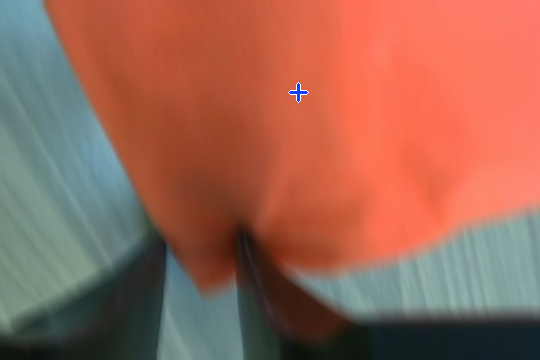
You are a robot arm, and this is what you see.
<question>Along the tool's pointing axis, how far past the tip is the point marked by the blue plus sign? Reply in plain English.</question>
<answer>Around 2 cm forward.</answer>
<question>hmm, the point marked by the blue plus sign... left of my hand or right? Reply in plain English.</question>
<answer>The point marked by the blue plus sign? right.</answer>
